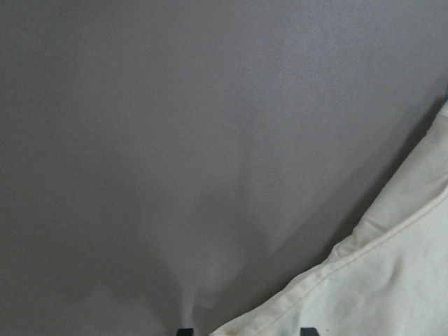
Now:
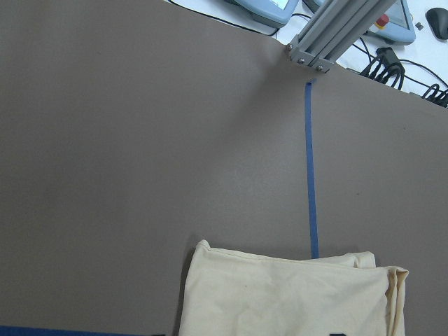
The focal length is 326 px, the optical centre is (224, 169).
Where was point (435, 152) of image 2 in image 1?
out of view
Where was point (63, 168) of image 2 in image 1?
out of view
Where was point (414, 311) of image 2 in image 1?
out of view
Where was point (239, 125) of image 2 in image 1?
out of view
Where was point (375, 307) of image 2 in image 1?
out of view
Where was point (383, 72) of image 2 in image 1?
out of view
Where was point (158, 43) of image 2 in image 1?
out of view
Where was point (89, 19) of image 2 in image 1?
out of view
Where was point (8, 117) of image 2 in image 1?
out of view
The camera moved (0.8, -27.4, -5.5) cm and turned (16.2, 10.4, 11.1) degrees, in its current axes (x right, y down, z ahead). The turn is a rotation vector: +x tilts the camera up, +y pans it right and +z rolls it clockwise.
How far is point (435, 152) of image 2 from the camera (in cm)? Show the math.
Same point in image 1: out of view, so can't triangulate
Depth by eye: about 53.0 cm
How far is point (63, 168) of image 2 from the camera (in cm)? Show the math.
Same point in image 1: out of view, so can't triangulate
Depth by eye: about 30.5 cm
